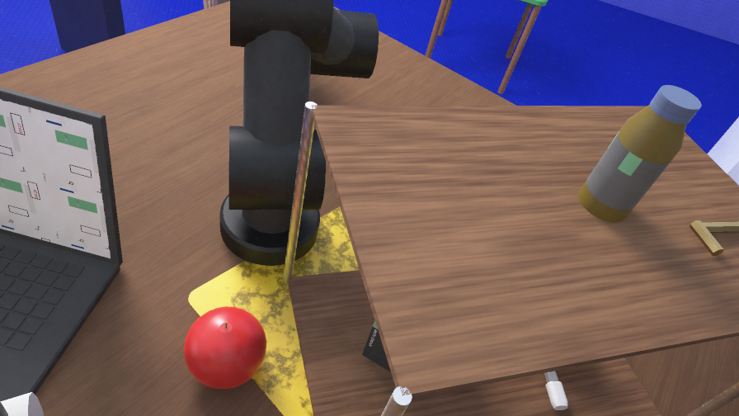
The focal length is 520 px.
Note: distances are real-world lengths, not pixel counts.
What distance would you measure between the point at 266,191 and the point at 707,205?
44.3 cm

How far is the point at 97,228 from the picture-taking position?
58.1cm

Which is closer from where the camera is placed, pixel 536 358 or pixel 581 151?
pixel 536 358

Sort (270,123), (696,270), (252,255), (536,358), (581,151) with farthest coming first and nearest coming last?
(252,255) → (270,123) → (581,151) → (696,270) → (536,358)

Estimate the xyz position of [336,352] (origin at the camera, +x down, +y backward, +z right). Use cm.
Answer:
(16.5, -59.6, -3.8)

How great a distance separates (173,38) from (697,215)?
0.909 metres

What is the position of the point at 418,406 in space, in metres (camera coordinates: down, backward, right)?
(0.217, -0.570, 0.054)

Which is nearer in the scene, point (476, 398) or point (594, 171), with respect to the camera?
point (594, 171)

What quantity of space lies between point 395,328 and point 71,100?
729 millimetres

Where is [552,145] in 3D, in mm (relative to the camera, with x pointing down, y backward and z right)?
(-60, -501, 175)

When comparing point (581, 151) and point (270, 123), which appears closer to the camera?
point (581, 151)

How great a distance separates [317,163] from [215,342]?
222 mm

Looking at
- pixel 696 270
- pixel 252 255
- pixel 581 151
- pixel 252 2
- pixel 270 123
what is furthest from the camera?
pixel 252 255

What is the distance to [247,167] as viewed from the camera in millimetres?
578

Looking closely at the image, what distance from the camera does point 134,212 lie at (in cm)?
68.8

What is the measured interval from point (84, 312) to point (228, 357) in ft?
0.616

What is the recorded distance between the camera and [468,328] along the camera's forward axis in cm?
33.6

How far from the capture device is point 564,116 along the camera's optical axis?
54.2cm

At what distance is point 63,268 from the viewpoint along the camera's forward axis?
59.7cm

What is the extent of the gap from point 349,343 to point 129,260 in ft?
0.939

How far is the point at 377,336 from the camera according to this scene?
22.13 inches

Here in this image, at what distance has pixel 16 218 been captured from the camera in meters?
0.593

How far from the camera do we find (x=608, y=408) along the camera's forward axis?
2.013 ft
